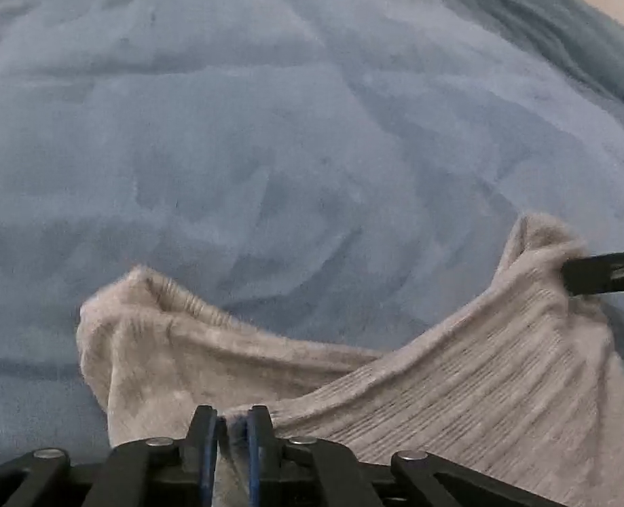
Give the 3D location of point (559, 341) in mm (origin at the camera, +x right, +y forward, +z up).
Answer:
(118, 217, -39)

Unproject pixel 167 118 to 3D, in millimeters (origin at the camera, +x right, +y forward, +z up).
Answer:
(-90, 305, 87)

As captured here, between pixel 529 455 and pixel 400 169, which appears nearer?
pixel 529 455

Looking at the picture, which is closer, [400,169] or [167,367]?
[167,367]

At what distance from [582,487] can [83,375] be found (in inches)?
8.20

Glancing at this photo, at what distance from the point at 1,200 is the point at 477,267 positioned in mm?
251

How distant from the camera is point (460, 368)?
198 mm

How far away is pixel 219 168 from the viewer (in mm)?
273

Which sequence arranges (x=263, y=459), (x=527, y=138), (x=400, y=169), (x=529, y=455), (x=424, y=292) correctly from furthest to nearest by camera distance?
1. (x=527, y=138)
2. (x=400, y=169)
3. (x=424, y=292)
4. (x=529, y=455)
5. (x=263, y=459)

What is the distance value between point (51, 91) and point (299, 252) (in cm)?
22.4

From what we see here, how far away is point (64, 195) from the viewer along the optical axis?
238 millimetres

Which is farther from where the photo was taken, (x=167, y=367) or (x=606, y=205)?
(x=606, y=205)

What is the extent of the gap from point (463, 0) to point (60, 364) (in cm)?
112.5

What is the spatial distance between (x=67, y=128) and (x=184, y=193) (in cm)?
10.0

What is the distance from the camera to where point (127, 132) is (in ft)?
0.944

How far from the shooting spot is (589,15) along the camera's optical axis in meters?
0.888

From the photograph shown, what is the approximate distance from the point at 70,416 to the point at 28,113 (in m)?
0.218

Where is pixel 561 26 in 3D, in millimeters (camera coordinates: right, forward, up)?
(532, 890, 478)

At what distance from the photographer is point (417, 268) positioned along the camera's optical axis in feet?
0.808

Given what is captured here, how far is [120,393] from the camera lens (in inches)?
6.63

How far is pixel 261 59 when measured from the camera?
38.7 centimetres

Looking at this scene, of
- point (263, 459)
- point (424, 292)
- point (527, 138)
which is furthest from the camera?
point (527, 138)

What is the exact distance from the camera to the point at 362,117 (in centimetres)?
34.2
